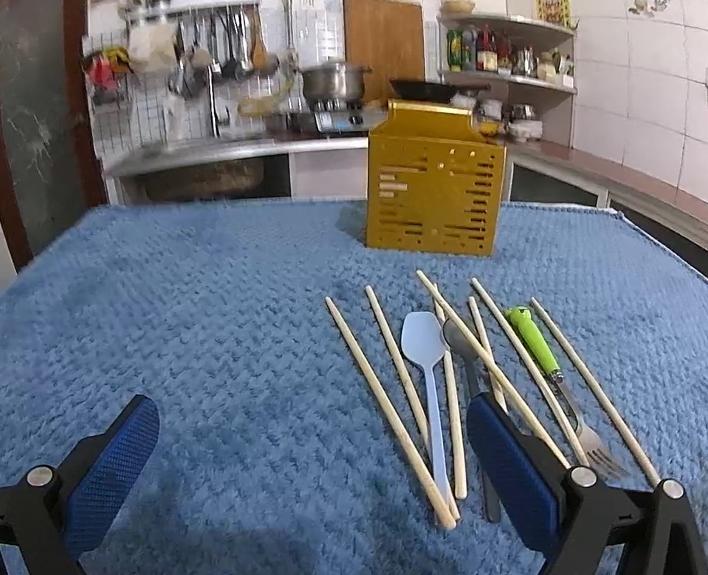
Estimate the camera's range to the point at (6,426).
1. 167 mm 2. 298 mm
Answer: 1.
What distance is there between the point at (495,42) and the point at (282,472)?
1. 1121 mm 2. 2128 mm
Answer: 2.
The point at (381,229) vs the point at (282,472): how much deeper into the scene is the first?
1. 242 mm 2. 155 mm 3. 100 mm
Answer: 1.
